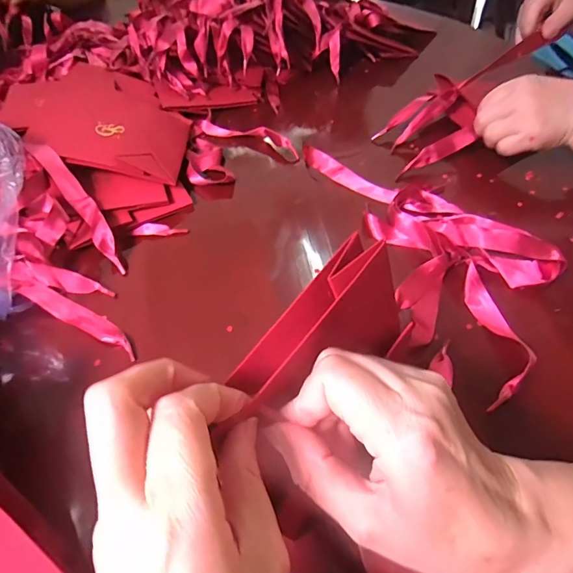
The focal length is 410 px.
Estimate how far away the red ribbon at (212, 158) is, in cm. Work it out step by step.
Edges: (186, 153), (298, 153)
Physical size ≈ 14.7 cm
Size in the image = 298 - 186 = 112 px
Depth = focal length * physical size / size in the image = 410 * 14.7 / 112 = 53.8 cm
